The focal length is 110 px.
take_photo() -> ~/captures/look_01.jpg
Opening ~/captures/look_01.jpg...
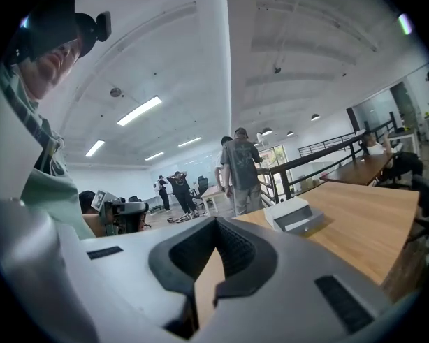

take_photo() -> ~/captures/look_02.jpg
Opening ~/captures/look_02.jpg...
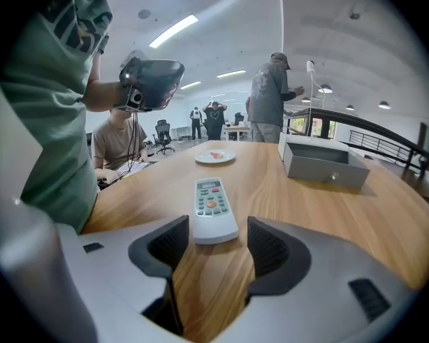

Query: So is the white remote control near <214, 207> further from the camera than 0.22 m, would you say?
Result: no
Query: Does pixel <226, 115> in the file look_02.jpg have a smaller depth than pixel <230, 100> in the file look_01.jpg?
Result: no
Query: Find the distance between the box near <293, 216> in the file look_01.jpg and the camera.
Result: 0.48 m
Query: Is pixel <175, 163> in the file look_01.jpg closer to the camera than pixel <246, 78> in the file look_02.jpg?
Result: no
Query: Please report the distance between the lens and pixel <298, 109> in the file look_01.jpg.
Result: 4.70 m
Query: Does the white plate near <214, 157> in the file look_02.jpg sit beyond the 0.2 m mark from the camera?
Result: yes
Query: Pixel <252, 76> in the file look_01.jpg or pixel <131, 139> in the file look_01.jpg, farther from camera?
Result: pixel <131, 139> in the file look_01.jpg
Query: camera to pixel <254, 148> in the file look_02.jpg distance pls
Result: 0.47 m
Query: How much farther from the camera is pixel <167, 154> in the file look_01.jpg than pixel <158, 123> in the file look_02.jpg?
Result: 2.98 m
